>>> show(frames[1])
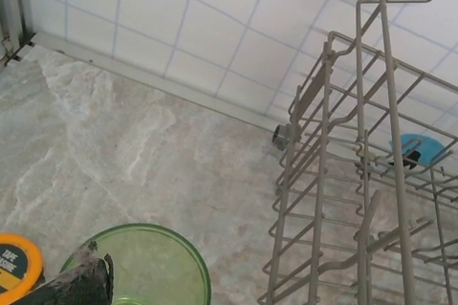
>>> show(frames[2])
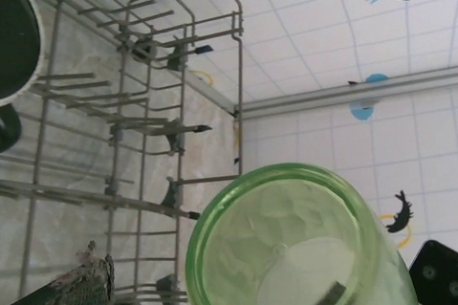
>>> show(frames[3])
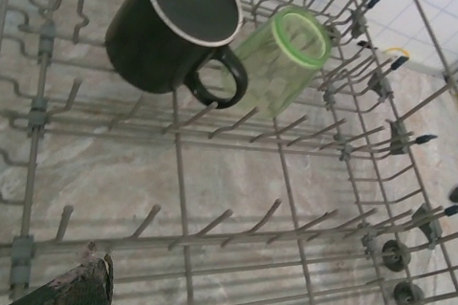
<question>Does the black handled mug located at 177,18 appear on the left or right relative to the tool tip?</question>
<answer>left</answer>
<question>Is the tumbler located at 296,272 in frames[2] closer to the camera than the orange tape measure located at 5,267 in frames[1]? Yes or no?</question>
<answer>yes</answer>
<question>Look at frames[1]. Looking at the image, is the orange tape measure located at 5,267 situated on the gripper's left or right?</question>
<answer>left</answer>
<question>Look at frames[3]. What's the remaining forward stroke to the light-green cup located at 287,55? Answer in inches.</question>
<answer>10.2</answer>
